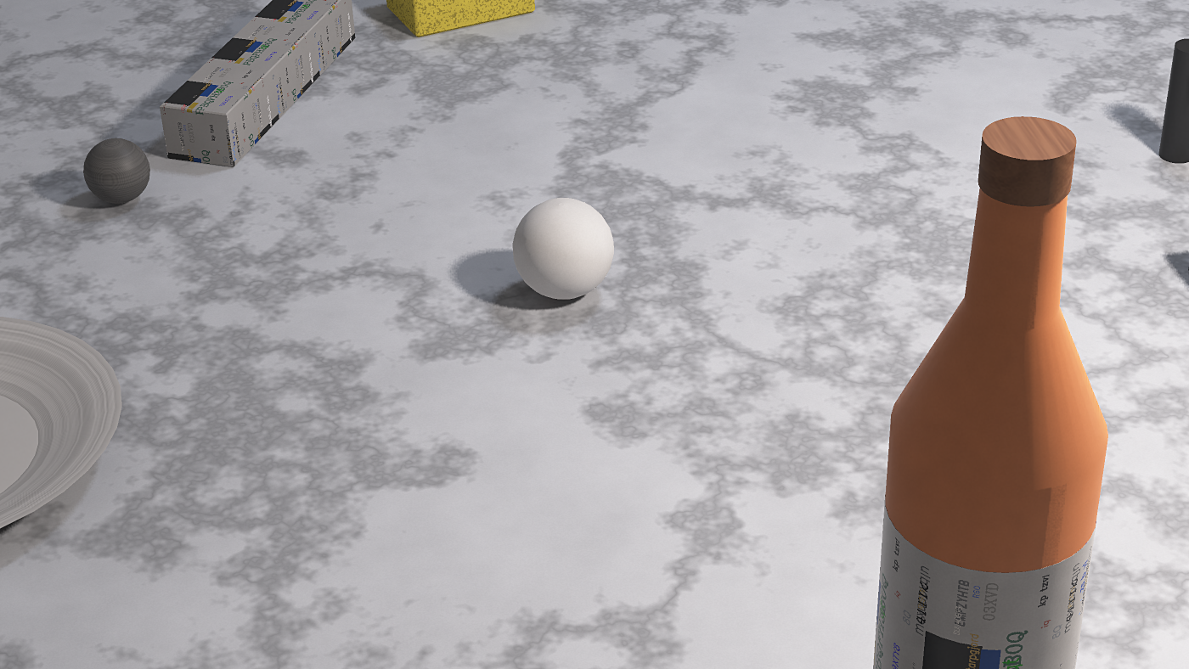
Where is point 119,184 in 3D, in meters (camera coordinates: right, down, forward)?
(-0.287, -0.090, 1.222)

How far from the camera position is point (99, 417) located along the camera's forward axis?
1.026m

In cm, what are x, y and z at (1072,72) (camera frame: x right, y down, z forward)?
(32.2, -17.6, 136.3)

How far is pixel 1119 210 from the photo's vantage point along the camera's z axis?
1.208 m

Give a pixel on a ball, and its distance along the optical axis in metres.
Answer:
(116, 171), 1.219 metres

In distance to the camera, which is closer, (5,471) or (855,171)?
(5,471)

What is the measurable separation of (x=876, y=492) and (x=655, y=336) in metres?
0.176

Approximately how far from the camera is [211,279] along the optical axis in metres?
1.168

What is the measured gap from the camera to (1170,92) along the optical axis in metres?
1.236

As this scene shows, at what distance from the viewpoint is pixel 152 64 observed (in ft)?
4.618

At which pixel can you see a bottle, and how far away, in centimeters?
[996, 442], 68.5 centimeters

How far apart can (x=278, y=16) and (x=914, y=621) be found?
0.790 metres

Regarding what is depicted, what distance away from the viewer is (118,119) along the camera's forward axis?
4.396 feet

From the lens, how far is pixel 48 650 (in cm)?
90.7

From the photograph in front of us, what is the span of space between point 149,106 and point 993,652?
31.96 inches

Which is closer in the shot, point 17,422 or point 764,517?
point 764,517

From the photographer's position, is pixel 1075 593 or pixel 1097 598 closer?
pixel 1075 593

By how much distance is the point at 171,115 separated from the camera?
127.2 cm

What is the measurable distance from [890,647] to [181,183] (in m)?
0.662
